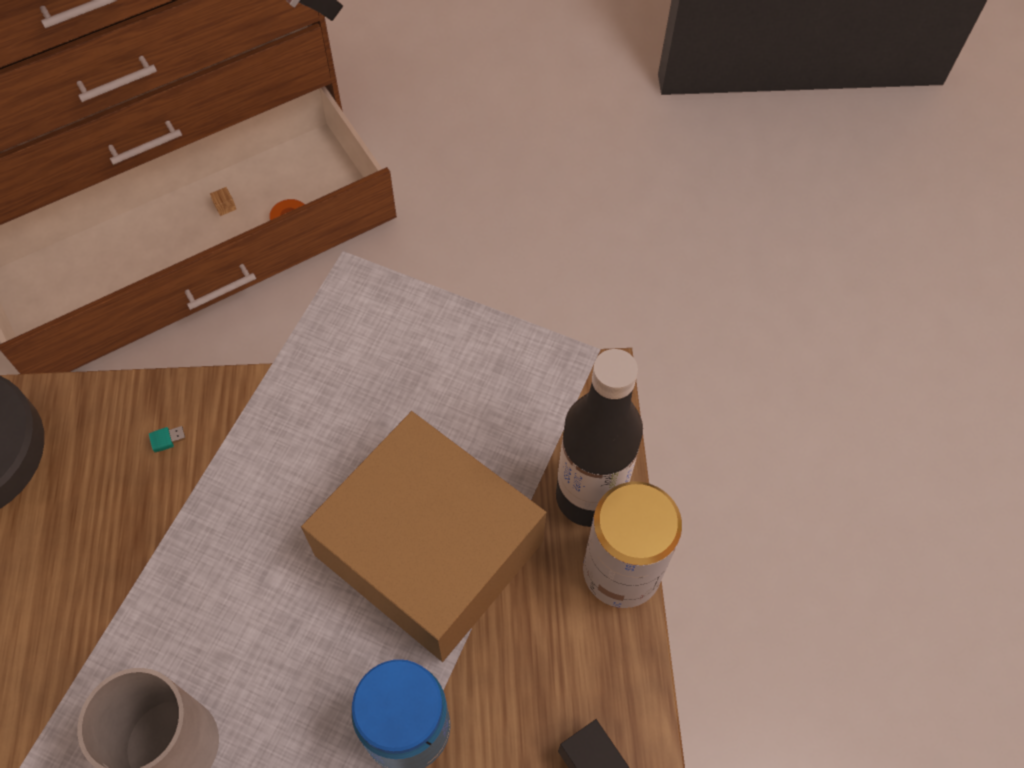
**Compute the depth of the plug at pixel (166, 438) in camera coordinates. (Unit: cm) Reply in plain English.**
93.3 cm.

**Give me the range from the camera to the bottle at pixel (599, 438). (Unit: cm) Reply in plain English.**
Roughly 77.0 cm from the viewpoint.

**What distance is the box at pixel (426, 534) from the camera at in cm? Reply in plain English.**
It's 82.6 cm away.

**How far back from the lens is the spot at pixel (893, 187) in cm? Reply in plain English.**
200.4 cm.

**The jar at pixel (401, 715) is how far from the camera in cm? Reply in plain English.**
74.0 cm or so.

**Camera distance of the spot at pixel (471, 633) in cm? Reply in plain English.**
Around 86.4 cm.

